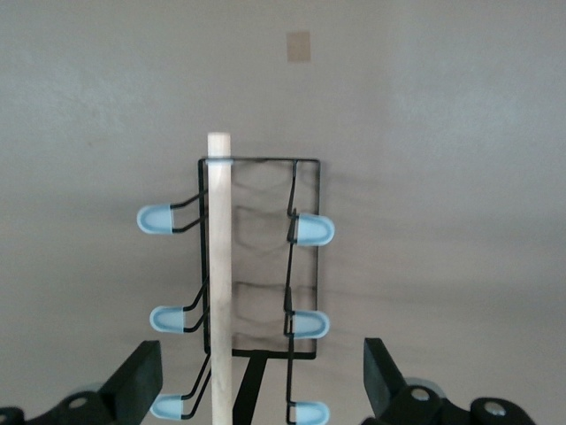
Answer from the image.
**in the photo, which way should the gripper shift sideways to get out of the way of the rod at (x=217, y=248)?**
right

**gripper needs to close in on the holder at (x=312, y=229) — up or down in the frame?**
up

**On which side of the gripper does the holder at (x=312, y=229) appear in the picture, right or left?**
right

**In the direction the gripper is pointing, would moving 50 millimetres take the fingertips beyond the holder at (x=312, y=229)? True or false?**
false

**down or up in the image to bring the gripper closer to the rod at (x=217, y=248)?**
up

